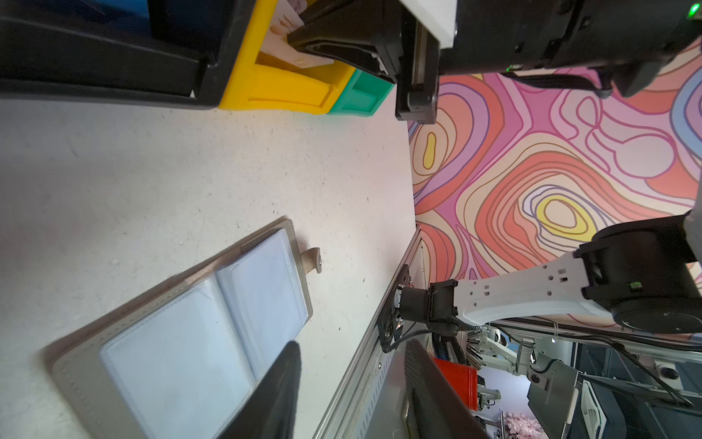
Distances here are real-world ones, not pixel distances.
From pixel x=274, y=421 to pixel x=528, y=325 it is 0.86 m.
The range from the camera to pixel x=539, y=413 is 0.77 m.
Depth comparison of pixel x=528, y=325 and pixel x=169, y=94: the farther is pixel x=528, y=325.
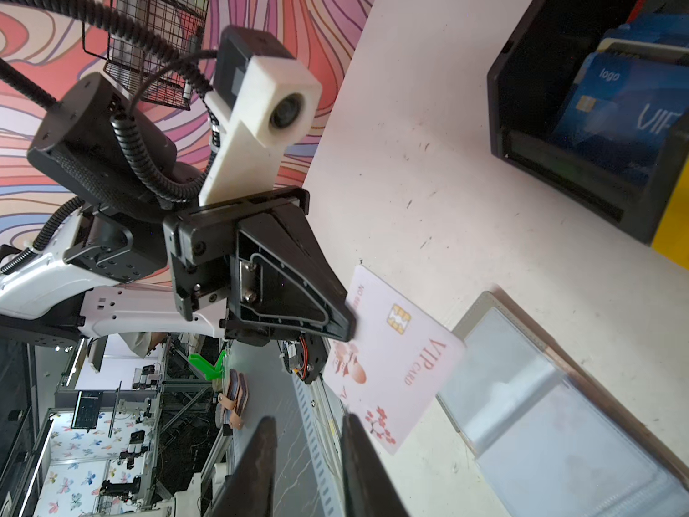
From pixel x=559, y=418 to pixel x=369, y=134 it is 0.39 m.
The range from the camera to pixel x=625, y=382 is 0.20 m.
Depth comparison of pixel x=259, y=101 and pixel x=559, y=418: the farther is pixel x=559, y=418.
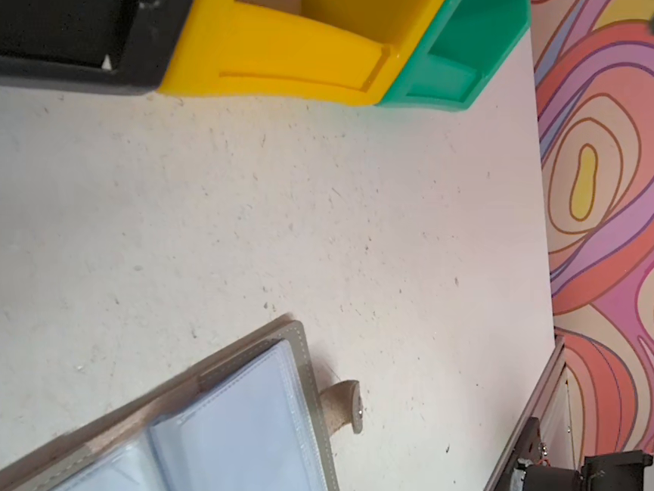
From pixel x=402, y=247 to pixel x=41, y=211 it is 0.21 m.
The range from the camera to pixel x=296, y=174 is 0.25 m.
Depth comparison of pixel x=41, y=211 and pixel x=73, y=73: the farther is pixel x=41, y=211.
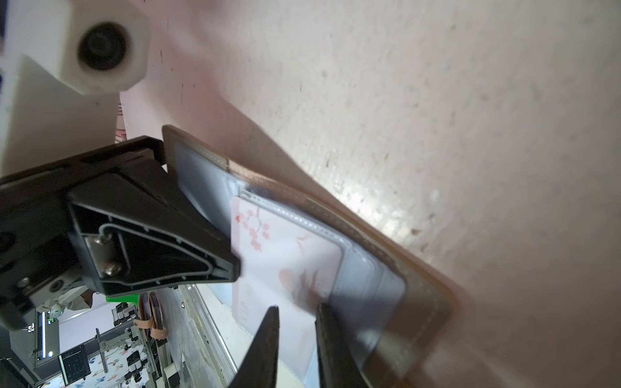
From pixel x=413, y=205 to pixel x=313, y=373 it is 0.09 m.
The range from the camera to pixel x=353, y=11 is 0.06 m.
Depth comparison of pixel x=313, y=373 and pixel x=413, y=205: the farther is pixel x=313, y=373.
